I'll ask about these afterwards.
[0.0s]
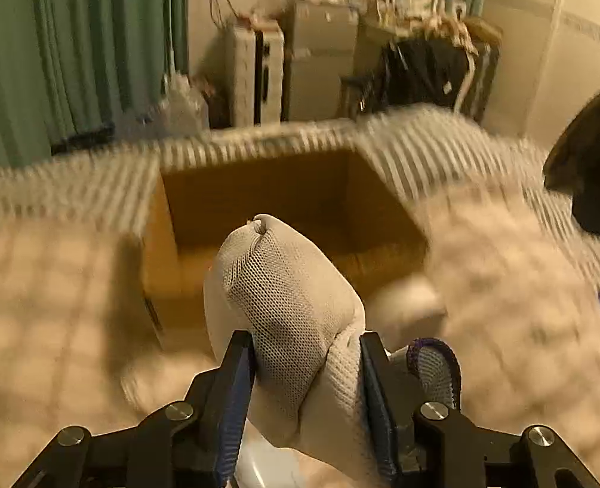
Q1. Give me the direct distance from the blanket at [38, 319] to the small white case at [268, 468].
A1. 22.4 cm

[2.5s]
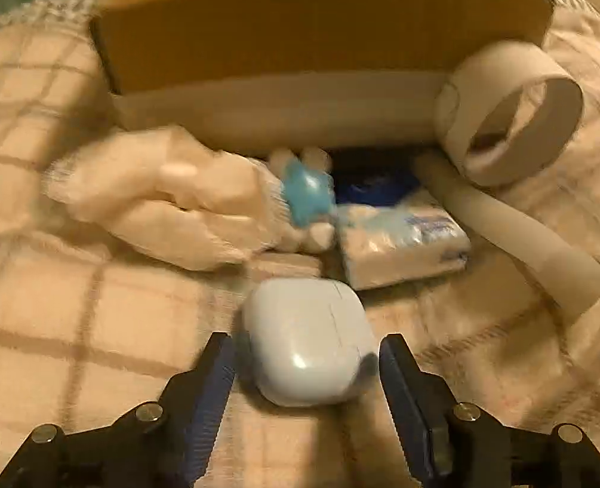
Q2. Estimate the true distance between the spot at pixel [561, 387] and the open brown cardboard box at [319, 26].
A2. 16.3 cm

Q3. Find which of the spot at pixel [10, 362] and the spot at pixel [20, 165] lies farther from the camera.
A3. The spot at pixel [20, 165]

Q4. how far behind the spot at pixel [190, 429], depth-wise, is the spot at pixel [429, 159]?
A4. 11.1 cm

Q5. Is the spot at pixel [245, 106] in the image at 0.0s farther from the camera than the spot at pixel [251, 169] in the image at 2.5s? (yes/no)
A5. Yes

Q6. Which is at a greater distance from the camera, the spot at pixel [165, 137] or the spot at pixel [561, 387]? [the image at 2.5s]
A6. The spot at pixel [165, 137]

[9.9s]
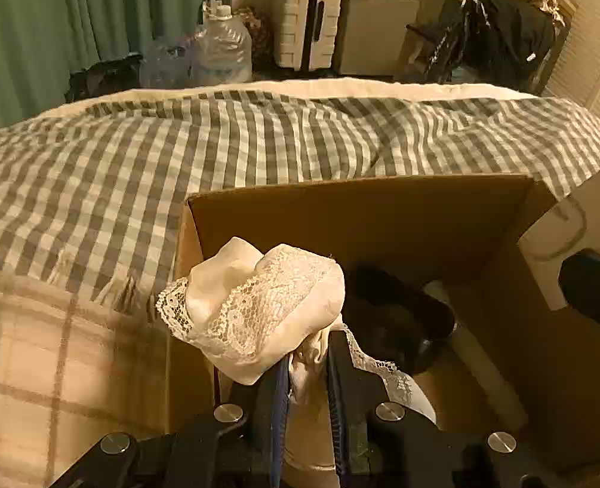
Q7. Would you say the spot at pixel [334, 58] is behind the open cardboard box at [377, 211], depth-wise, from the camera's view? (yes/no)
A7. Yes

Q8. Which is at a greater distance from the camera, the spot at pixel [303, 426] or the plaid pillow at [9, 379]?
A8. The plaid pillow at [9, 379]

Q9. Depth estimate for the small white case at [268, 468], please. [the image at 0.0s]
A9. 22.2 cm

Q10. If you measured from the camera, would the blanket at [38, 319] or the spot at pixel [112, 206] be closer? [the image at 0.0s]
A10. The blanket at [38, 319]

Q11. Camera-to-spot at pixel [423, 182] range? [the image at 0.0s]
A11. 46.1 cm

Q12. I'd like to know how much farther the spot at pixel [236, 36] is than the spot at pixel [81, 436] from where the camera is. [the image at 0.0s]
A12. 157.3 cm

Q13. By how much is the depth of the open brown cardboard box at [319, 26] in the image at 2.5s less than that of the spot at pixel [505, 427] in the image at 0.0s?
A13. 8.6 cm

